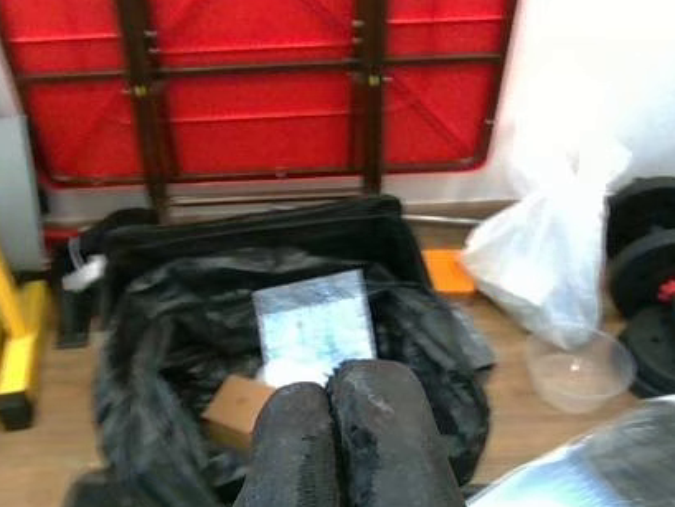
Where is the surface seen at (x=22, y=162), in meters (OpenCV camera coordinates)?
(-0.525, -0.152, 1.097)

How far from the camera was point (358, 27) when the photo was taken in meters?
1.118

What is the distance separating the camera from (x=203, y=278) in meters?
1.016

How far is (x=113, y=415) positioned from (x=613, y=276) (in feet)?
2.950

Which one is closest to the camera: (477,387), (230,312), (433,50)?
(477,387)

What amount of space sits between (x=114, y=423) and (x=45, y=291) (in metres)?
0.591

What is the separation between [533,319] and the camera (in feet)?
4.108

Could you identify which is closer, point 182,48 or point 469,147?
point 182,48

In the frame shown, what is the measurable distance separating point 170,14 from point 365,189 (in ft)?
1.494

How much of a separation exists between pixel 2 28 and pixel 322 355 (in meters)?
0.755

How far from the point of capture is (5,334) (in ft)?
4.022

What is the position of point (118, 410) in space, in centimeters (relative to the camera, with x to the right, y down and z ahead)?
(-28.1, 20.1, 83.7)

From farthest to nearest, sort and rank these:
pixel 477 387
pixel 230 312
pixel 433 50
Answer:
pixel 433 50, pixel 230 312, pixel 477 387

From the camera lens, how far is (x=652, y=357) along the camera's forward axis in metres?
1.158

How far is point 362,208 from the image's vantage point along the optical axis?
1.048 meters

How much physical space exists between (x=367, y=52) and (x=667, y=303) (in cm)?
69.4

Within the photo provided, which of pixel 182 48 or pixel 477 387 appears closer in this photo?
pixel 477 387

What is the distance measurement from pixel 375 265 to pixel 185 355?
32.1cm

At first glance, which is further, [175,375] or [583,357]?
[583,357]

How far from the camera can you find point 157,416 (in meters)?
0.828

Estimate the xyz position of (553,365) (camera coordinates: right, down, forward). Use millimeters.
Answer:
(387, 202, 1216)

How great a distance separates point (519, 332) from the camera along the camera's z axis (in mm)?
1284

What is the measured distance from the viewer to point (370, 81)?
1143 mm
